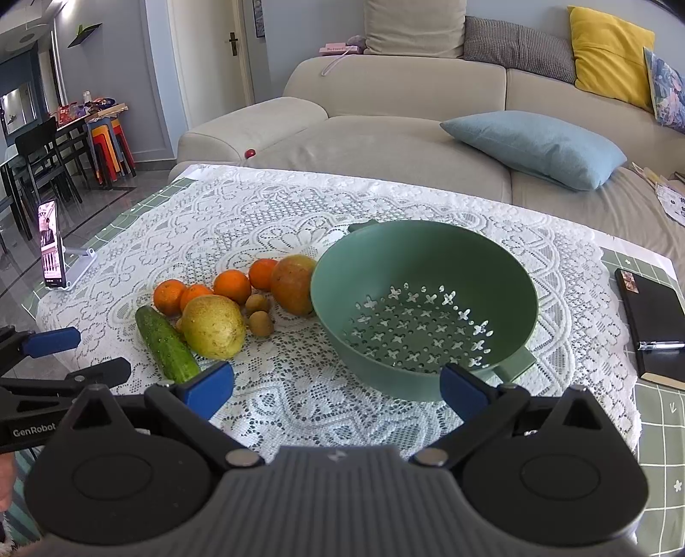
[request] How far does the camera sit from the spot at pixel (424, 386)? (in mm)
[reply] 209 millimeters
[request] The spot at pixel (206, 56) or the colander at (424, 309), which one's closer?
[reply] the colander at (424, 309)
[request] Of the spot at pixel (384, 61) and the spot at pixel (546, 94), which sits deeper in the scene?
[reply] the spot at pixel (384, 61)
[request] How far off is the spot at pixel (248, 335) from whoever took this picture? (in mm)
[reply] 339 millimeters
